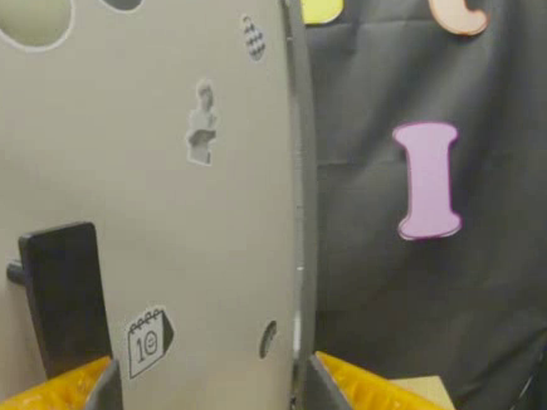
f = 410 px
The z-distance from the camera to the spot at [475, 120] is 94.8 centimetres.
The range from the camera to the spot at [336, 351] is 109.4 centimetres.
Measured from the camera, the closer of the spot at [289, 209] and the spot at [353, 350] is the spot at [289, 209].
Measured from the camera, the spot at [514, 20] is 88.3 centimetres away.
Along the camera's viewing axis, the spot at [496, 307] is 102.0 centimetres out.
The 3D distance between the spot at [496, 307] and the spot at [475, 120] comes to 58.2 centimetres.
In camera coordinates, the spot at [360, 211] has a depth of 102.0 centimetres.
